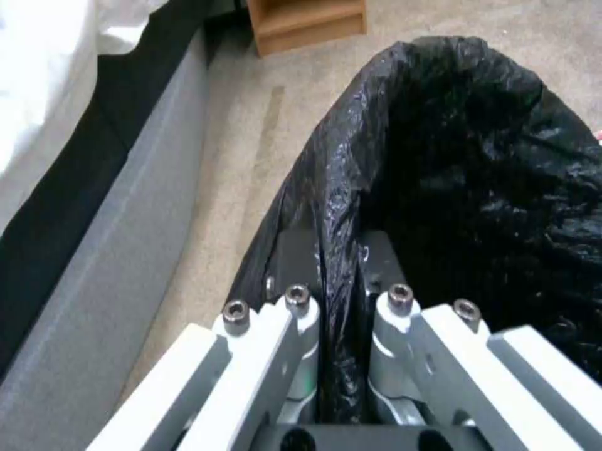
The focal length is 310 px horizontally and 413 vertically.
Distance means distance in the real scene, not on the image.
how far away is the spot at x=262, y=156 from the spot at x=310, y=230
70.9cm
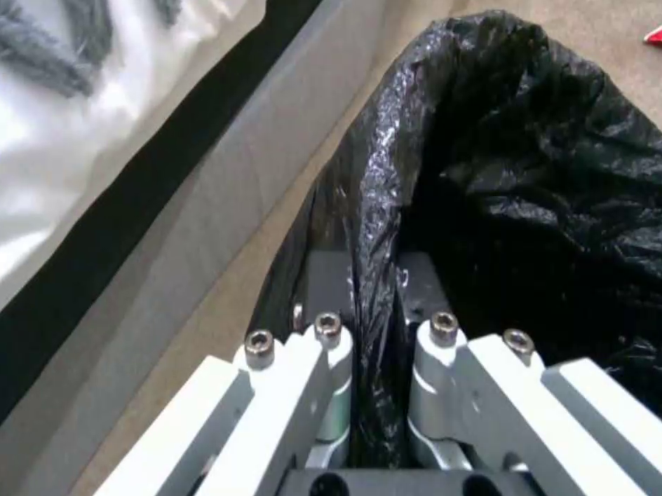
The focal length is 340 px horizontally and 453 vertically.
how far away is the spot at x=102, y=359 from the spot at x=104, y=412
6.8cm
